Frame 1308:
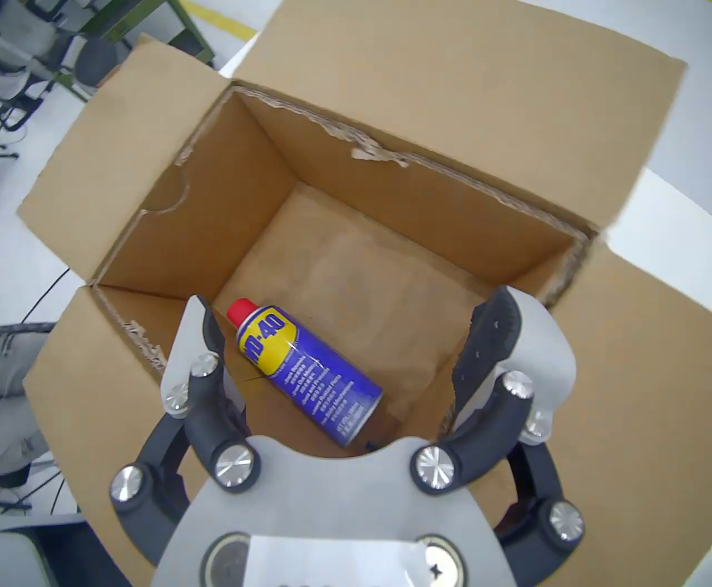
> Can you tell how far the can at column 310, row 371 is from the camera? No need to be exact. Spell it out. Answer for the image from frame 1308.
twenty-five centimetres
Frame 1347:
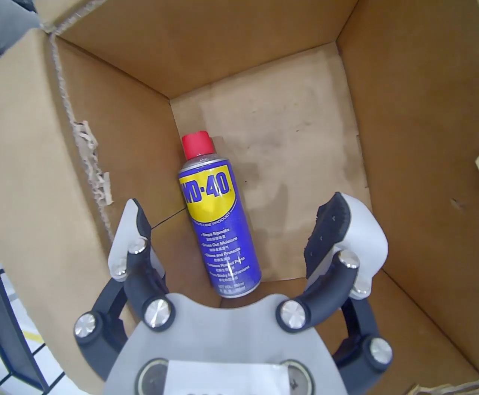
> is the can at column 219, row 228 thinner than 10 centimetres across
yes
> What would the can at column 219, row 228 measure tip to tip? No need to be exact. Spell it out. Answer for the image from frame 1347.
nineteen centimetres
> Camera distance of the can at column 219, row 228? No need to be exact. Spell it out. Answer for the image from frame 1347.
nineteen centimetres
